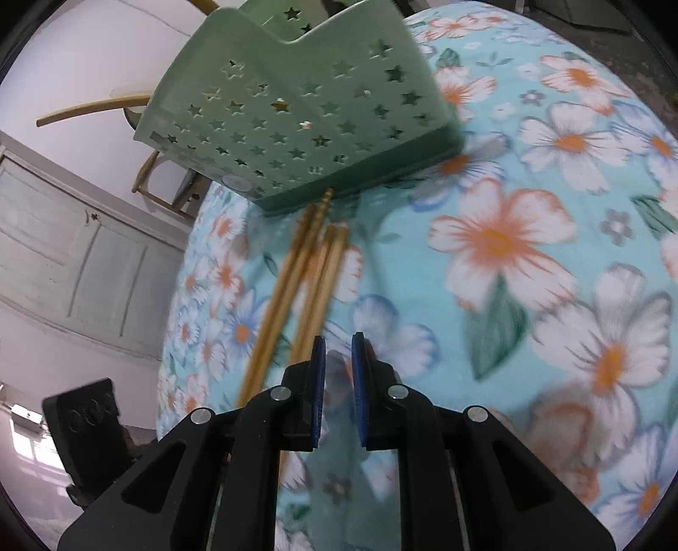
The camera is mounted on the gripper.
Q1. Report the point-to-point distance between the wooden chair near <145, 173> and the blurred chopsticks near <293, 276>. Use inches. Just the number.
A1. 64.1

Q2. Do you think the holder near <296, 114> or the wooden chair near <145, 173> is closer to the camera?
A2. holder

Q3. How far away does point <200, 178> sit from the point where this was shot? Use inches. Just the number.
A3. 43.8

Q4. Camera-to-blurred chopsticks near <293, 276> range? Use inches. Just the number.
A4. 6.4

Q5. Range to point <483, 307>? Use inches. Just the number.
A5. 3.6

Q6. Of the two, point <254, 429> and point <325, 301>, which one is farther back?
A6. point <325, 301>

